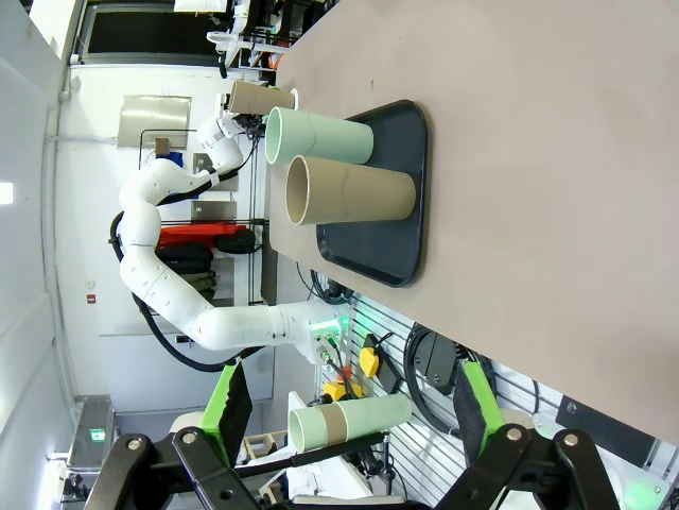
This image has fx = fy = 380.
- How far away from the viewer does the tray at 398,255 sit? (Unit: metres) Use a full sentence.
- From where the picture was taken, the tray at 398,255 is about 0.55 m away.
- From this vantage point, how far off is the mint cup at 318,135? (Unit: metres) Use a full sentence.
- In this image, the depth of the mint cup at 318,135 is roughly 0.54 m.
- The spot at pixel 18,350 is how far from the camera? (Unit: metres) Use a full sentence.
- The camera depth at the spot at pixel 18,350 is 2.42 m.
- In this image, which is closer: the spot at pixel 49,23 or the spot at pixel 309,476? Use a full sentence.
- When the spot at pixel 49,23 and the spot at pixel 309,476 are compared by distance to the camera, the closer is the spot at pixel 309,476.
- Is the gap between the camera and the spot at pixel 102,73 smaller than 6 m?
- yes
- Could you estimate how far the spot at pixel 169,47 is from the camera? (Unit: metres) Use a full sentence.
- The picture puts the spot at pixel 169,47 at a depth of 3.66 m.
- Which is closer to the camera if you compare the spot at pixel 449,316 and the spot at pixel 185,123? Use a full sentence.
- From the camera's viewpoint, the closer of the spot at pixel 449,316 and the spot at pixel 185,123 is the spot at pixel 449,316.
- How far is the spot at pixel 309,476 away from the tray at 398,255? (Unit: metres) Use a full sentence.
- A string stretched from the spot at pixel 309,476 to the tray at 398,255 would measure 0.93 m.
